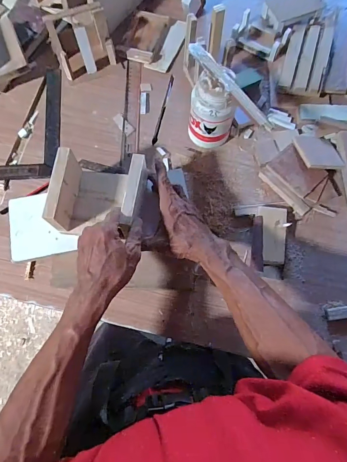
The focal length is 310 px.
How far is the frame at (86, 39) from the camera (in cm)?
61.9
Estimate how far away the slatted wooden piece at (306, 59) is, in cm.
65.6
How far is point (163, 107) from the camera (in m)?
0.629
